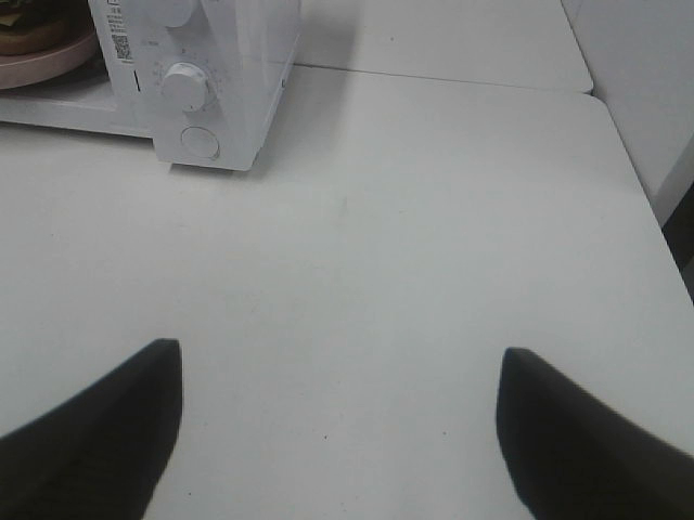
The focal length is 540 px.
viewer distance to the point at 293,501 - 32.7 centimeters
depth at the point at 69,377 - 37.8 centimeters
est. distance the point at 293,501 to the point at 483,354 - 17.0 centimeters
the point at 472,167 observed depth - 56.6 centimeters
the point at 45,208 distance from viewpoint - 49.3 centimeters
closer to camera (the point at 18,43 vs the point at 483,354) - the point at 483,354
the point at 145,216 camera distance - 49.2 centimeters
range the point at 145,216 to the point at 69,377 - 16.3 centimeters
